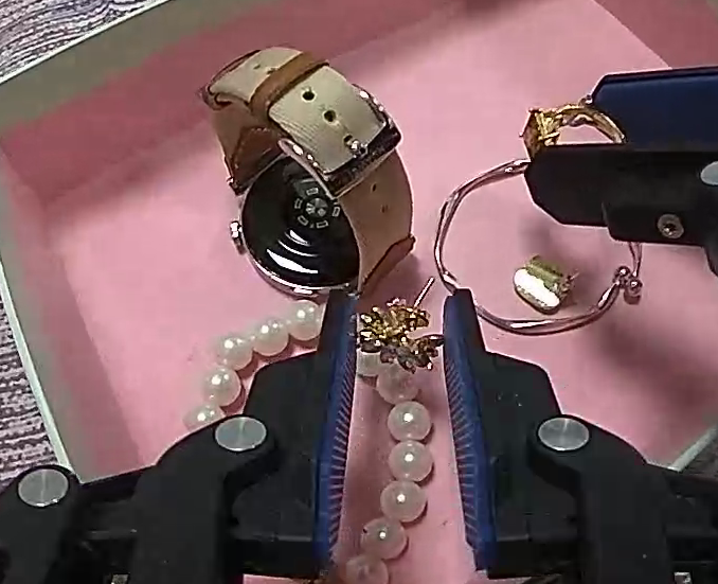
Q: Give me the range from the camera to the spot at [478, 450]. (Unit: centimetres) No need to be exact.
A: 9 cm
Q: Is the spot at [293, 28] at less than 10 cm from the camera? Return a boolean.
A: False
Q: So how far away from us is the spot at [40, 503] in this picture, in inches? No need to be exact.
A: 3 in
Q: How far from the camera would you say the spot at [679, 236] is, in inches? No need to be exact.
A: 4 in
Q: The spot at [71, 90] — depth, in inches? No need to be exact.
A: 6 in
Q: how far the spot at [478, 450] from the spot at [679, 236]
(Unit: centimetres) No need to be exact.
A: 5 cm
